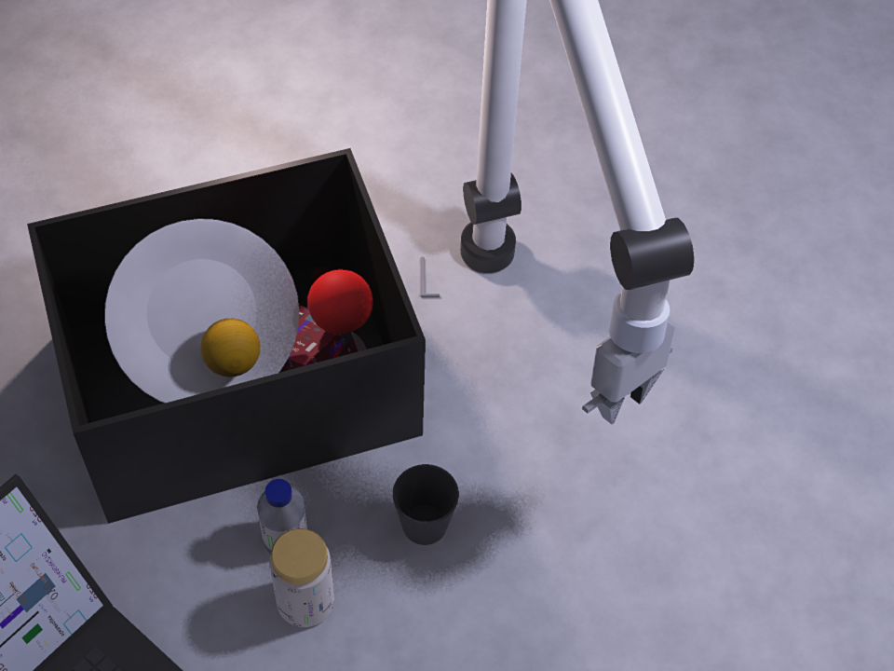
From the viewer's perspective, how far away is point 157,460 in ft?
5.31

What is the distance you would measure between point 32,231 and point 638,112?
2.989 ft

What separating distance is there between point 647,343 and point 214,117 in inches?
36.26

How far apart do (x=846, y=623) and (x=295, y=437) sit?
26.99 inches

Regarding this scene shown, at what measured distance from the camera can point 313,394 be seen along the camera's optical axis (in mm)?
1611

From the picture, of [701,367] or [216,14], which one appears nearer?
[701,367]

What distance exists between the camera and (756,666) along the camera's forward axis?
5.319 ft

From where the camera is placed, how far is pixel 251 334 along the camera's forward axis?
1632 millimetres

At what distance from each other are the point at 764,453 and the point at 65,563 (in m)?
0.86

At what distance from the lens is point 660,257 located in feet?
4.31

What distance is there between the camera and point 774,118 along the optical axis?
2.09m

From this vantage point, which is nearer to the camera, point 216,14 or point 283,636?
point 283,636

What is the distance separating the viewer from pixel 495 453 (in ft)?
5.79

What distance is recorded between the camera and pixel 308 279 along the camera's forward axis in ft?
6.24

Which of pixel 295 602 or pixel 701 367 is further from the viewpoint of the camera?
pixel 701 367

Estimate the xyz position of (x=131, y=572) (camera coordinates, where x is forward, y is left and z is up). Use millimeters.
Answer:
(1664, 373, -280)

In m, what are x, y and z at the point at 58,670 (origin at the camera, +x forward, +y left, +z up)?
(1.583, 0.438, -0.377)
